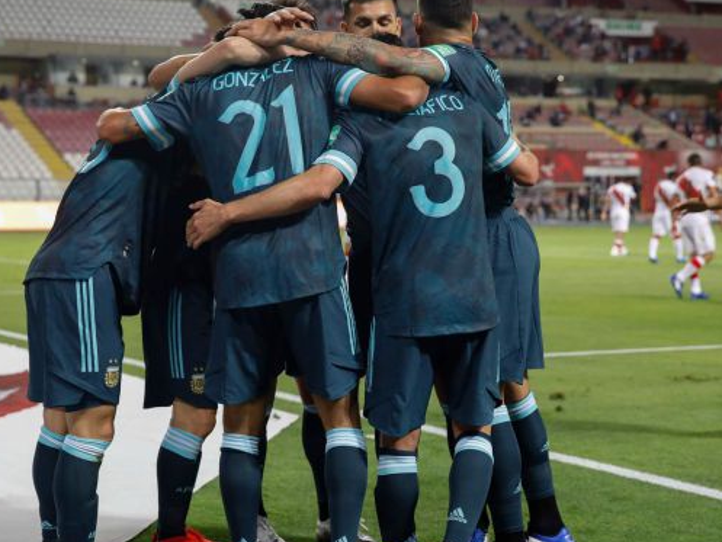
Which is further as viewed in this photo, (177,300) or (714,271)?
(714,271)

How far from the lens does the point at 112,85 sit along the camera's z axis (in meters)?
57.6

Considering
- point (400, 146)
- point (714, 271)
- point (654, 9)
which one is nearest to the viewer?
point (400, 146)

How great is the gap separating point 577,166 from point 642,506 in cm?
4534

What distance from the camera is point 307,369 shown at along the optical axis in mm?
4440

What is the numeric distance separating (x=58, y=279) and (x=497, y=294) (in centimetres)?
171

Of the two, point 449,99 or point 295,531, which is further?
point 295,531

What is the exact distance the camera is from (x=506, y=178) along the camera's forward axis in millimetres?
4874

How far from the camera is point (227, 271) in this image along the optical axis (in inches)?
175

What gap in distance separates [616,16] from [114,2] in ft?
91.9

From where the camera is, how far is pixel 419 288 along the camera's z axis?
441 centimetres

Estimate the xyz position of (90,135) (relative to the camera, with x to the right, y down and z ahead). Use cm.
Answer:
(-1103, -552, 5035)

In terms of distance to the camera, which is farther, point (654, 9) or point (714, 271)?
point (654, 9)

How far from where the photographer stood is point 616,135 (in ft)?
191

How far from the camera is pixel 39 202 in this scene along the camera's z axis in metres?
40.4

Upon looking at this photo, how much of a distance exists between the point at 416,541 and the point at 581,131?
2107 inches

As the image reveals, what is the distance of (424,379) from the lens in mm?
4480

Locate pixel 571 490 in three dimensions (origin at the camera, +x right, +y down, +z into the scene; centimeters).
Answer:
(107, 112, 623)

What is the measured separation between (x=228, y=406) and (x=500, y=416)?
110 centimetres

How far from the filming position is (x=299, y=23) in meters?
4.50

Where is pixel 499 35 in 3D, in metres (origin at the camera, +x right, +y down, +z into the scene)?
(7.20, -12.27, 63.78)

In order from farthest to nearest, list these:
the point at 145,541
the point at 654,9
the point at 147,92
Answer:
the point at 654,9, the point at 147,92, the point at 145,541

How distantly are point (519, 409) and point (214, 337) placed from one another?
148 cm
